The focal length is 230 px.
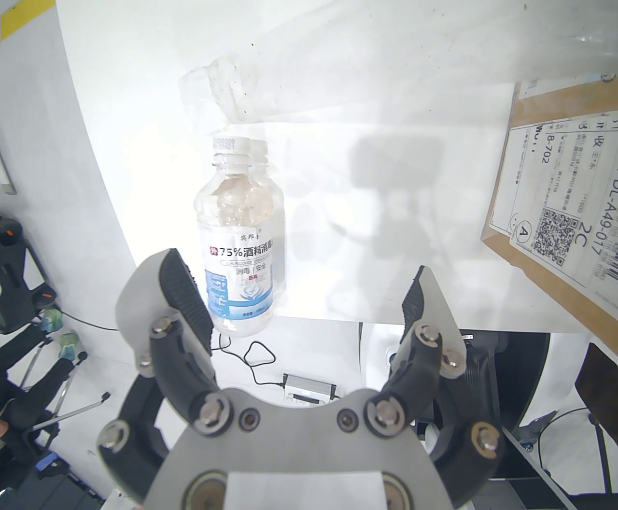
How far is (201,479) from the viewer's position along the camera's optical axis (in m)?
0.049

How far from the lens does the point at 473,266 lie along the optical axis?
0.212 m

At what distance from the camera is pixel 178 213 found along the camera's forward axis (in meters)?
0.249

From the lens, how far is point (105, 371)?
1.656 meters

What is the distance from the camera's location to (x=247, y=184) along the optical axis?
19.5 centimetres

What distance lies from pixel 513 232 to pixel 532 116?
75 millimetres

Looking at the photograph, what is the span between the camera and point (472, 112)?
0.535 ft

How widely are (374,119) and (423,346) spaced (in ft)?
0.565

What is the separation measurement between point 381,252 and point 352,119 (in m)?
0.121

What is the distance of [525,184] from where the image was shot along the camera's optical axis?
0.140 meters

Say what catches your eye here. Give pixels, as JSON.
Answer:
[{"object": "crumpled clear plastic bag", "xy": [218, 95]}, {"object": "clear plastic bottle", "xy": [238, 251]}]

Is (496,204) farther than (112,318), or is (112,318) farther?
(112,318)

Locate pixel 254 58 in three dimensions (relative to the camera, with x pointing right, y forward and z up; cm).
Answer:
(-3.7, 17.5, 15.7)

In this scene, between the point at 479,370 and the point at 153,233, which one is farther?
the point at 479,370

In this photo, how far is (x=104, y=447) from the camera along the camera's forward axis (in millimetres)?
60

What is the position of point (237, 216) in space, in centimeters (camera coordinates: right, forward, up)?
(-5.0, 18.2, 3.2)

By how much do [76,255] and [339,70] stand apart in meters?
1.620

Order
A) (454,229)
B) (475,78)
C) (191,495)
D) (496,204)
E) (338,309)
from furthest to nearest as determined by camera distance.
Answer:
(338,309)
(454,229)
(496,204)
(475,78)
(191,495)
